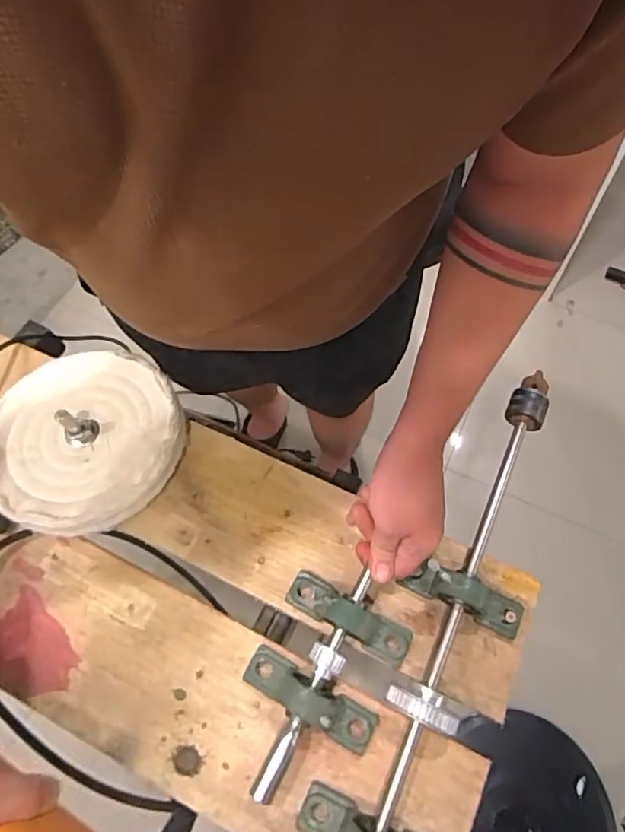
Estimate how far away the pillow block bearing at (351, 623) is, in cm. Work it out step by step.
Opposite edges: (292, 582), (407, 651)
Physical size ≈ 12.3 cm
Size in pixels = √((407 − 292)² + (651 − 582)²) = 134 px
Focal length ≈ 540 px
Distance = focal length × physical size ÷ size in pixels = 540 × 12.3 ÷ 134 = 49.6 cm
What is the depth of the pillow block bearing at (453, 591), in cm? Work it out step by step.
Opposite edges: (407, 577), (517, 635)
Physical size ≈ 11.6 cm
Size in pixels = √((517 − 407)² + (635 − 577)²) = 124 px
Distance = focal length × physical size ÷ size in pixels = 540 × 11.6 ÷ 124 = 50.5 cm
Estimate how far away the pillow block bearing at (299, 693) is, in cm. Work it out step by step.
Opposite edges: (249, 662), (370, 739)
Physical size ≈ 12.3 cm
Size in pixels = √((370 − 249)² + (739 − 662)²) = 143 px
Distance = focal length × physical size ÷ size in pixels = 540 × 12.3 ÷ 143 = 46.4 cm
